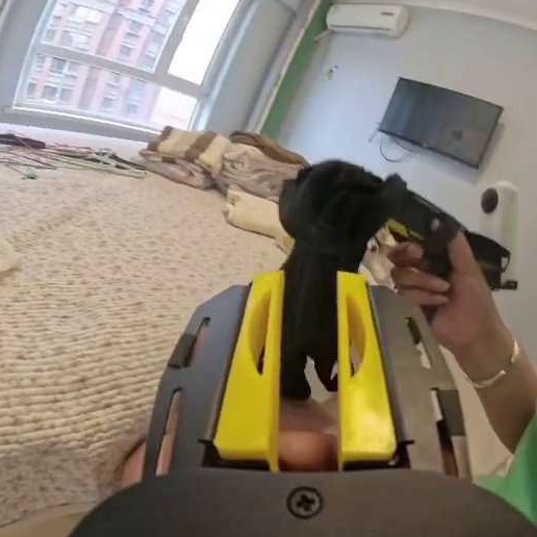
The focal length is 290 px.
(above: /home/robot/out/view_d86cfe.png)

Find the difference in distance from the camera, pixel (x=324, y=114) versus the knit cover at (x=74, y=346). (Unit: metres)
2.52
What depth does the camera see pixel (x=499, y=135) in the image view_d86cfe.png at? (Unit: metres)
1.75
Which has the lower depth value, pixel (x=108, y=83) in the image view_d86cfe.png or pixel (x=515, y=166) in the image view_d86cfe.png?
pixel (x=515, y=166) in the image view_d86cfe.png
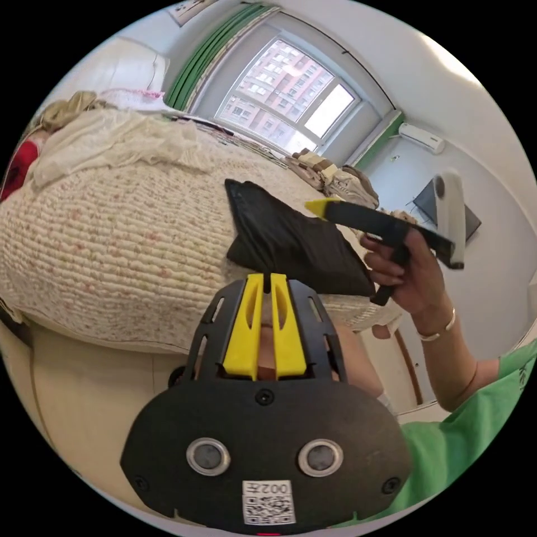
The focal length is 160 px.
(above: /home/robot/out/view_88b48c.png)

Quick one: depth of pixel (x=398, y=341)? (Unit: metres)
1.86
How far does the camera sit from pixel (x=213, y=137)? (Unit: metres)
0.68
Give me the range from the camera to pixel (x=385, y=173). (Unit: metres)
2.06
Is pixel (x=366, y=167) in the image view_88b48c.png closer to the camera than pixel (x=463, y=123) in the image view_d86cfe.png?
No.
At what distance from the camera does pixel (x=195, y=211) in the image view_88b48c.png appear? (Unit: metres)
0.21
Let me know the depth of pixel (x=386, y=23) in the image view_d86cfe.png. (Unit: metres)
2.12
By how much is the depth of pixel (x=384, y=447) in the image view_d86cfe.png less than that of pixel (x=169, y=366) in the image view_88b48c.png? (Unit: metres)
0.46
